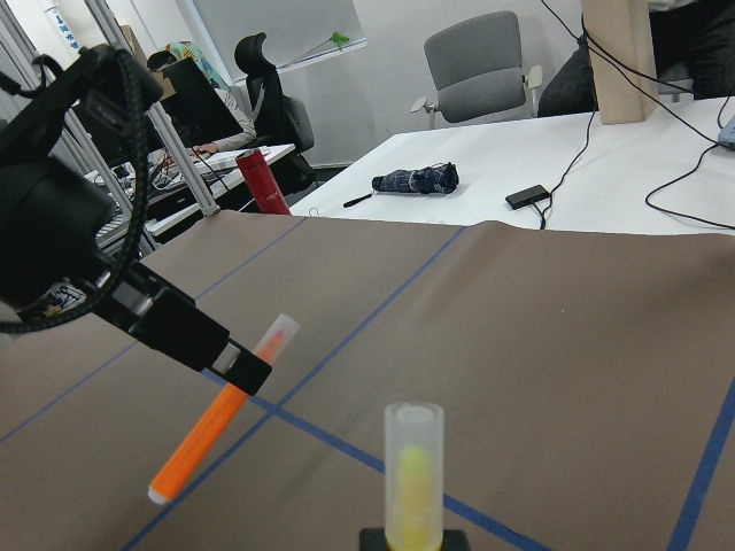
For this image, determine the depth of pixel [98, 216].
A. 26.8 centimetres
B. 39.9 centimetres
A. 26.8 centimetres
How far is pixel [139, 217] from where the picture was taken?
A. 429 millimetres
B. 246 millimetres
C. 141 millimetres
B. 246 millimetres
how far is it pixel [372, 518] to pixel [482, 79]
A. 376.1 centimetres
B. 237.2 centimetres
B. 237.2 centimetres
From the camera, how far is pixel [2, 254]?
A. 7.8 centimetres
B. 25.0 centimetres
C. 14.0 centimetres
B. 25.0 centimetres
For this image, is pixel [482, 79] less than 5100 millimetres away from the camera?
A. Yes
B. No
A. Yes
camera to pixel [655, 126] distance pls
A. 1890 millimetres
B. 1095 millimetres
B. 1095 millimetres
